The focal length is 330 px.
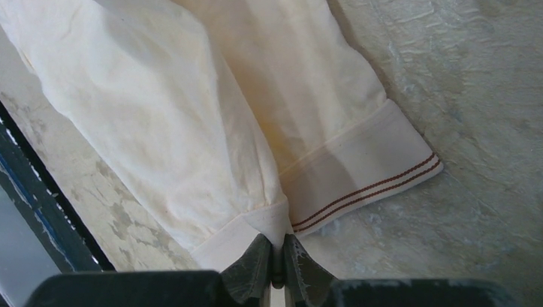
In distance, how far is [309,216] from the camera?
171mm

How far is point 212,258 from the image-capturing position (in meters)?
0.20

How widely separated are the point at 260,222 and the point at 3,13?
217mm

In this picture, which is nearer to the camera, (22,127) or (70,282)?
(70,282)

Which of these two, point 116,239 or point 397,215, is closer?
point 397,215

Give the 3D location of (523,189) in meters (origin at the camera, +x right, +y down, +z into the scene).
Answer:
(0.093, 0.013, 0.116)

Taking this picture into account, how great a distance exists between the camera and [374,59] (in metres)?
0.13

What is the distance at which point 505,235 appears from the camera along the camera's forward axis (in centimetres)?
12.5

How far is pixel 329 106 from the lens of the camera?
14.4cm

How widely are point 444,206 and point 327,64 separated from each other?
7.8 cm

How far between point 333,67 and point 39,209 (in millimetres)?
417

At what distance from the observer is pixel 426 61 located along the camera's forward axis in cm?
11.8

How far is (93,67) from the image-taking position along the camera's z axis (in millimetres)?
196

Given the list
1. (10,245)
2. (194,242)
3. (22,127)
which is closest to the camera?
(194,242)

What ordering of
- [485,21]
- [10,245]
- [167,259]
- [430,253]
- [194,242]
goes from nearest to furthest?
1. [485,21]
2. [430,253]
3. [194,242]
4. [167,259]
5. [10,245]

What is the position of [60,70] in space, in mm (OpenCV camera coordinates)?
(-134, -53, 210)

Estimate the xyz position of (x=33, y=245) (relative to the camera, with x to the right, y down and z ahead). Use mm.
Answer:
(-327, 126, 453)

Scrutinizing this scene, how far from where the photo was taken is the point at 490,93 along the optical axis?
111 mm

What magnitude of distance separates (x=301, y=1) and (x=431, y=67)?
0.187 ft

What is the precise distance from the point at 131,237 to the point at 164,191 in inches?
5.31

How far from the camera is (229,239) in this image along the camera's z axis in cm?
19.6

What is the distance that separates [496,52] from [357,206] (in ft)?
0.27

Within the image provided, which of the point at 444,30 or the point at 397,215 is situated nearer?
the point at 444,30
